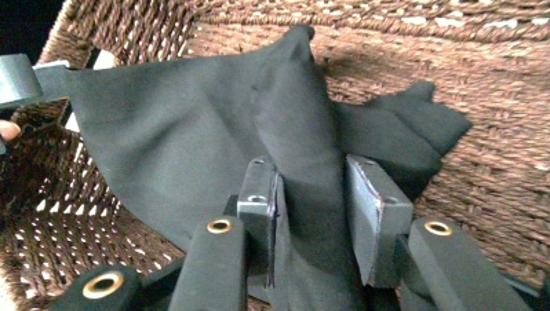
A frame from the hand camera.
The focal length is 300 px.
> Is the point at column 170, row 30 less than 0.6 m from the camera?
yes
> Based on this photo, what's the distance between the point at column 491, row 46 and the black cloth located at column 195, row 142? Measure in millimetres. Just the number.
195
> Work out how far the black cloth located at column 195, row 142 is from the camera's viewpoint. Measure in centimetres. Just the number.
20.1
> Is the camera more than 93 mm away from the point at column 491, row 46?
yes
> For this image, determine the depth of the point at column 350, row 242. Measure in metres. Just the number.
0.089
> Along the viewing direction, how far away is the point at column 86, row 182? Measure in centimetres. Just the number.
29.8
